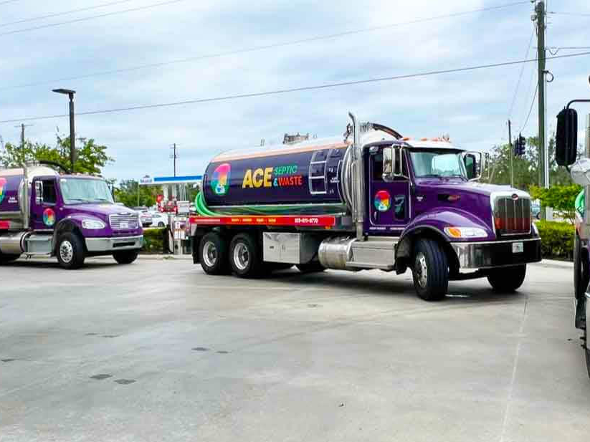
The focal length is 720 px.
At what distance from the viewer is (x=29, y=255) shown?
21.2 metres

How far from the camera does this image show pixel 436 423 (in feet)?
15.7

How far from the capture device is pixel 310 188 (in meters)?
13.8

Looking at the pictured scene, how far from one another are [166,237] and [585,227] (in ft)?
60.8

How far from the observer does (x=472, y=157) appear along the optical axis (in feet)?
41.9

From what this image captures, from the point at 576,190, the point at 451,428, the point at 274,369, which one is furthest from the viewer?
the point at 576,190

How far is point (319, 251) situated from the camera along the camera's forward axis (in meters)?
13.7

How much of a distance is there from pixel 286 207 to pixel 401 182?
10.1ft

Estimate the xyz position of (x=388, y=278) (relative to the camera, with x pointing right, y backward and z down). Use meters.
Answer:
(1.97, -14.98, 1.20)

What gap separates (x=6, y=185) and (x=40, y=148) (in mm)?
14648

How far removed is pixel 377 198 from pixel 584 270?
5.79m

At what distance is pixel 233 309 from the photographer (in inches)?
415

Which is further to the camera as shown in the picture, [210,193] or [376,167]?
[210,193]

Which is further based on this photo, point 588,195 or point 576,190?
point 576,190

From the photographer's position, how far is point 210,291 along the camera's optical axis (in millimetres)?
12910

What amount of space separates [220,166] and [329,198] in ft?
12.0

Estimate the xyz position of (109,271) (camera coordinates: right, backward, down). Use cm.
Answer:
(-461, -1795, 127)

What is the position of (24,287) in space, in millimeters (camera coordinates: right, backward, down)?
(-5514, -14779, 1361)

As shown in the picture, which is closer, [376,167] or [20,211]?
[376,167]

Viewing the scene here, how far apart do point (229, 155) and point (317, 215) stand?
10.9ft

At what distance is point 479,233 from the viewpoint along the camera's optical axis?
10.6 meters

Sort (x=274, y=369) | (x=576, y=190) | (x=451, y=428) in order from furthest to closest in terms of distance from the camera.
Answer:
(x=576, y=190), (x=274, y=369), (x=451, y=428)

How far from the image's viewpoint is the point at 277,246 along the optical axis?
14.6 m
